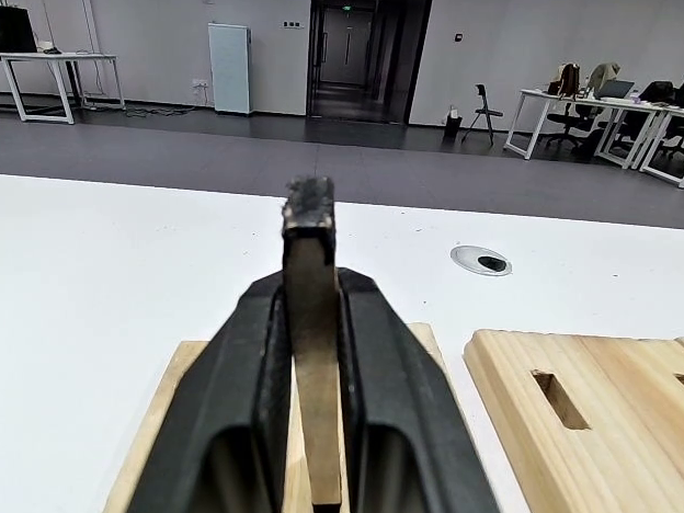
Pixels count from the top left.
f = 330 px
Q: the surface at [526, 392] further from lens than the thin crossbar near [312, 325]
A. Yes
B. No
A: A
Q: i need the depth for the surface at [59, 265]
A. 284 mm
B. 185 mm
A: A
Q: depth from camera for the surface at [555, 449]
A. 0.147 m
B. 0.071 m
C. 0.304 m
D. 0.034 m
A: A
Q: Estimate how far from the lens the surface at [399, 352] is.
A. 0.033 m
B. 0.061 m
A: B
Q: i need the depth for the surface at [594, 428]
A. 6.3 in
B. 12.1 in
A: A
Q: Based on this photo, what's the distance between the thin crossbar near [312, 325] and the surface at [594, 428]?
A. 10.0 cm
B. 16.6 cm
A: B
